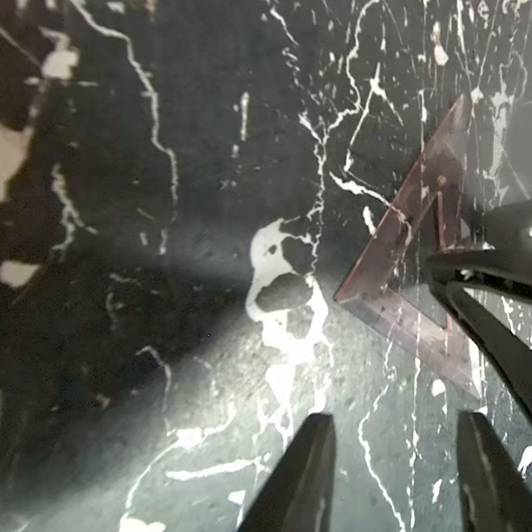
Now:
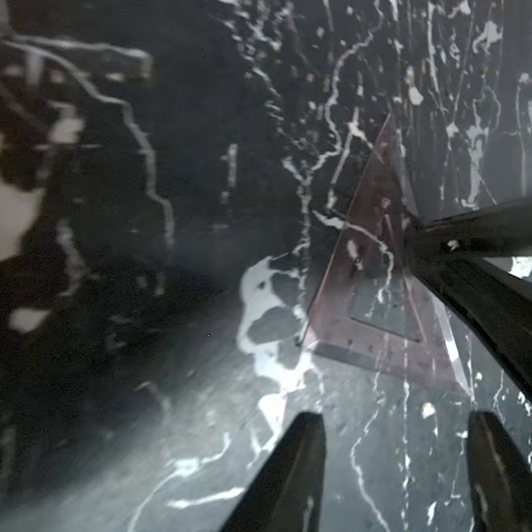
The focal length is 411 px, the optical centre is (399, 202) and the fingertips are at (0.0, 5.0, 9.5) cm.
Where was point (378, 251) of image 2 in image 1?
[396, 220]
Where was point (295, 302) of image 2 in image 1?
[306, 269]
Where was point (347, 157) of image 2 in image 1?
[366, 117]
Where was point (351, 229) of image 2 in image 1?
[368, 194]
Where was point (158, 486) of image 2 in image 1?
[158, 456]
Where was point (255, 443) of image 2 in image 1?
[262, 415]
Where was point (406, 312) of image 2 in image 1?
[421, 286]
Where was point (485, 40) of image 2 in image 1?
[515, 0]
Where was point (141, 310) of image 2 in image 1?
[142, 270]
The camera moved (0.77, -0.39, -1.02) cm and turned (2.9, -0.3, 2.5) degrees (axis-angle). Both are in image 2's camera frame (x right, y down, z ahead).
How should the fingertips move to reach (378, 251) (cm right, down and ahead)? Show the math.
Match in image 1: (396, 220)
Lens distortion: small
Corrected for the turn = (396, 220) rotated by (-2.9, 0.3, -2.5) degrees = (399, 241)
Parallax in x = 399 - 378 = 21 px
Pixels from centre = 399 - 399 = 0 px
Depth = (focal length * move right - pixels from centre * move ahead) / parallax = (411 * 0.77 - 0 * (-1.02)) / 21 = (316.47 - 0) / 21 = 316.47 / 21 = 15.1 cm
Right of the camera = (x - centre x) * depth / focal length = (378 - 399) * 15.1 / 411 = -0.8 cm
Down from the camera = (y - centre y) * depth / focal length = (251 - 202) * 15.1 / 411 = 1.8 cm
Offset = (right, down, depth) - fingertips = (-0.8, 1.8, 15.1) - (0.0, 5.0, 9.5) = (-0.8, -3.2, 5.6) cm
If I closed now, would that point be between the fingertips? no
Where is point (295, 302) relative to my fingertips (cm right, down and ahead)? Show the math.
Match in image 1: (306, 269)
Lens distortion: small
Corrected for the turn = (306, 269) rotated by (-2.9, 0.3, -2.5) degrees = (311, 294)
Parallax in x = 311 - 295 = 16 px
Pixels from centre = 311 - 399 = -88 px
Depth = (focal length * move right - pixels from centre * move ahead) / parallax = (411 * 0.77 - (-88) * (-1.02)) / 16 = (316.47 - 89.76) / 16 = 226.71 / 16 = 14.2 cm
Right of the camera: about -3.6 cm
Down from the camera: about 3.2 cm
Offset = (right, down, depth) - fingertips = (-3.6, 3.2, 14.2) - (0.0, 5.0, 9.5) = (-3.6, -1.8, 4.7) cm
If I closed now, would that point be between the fingertips? no
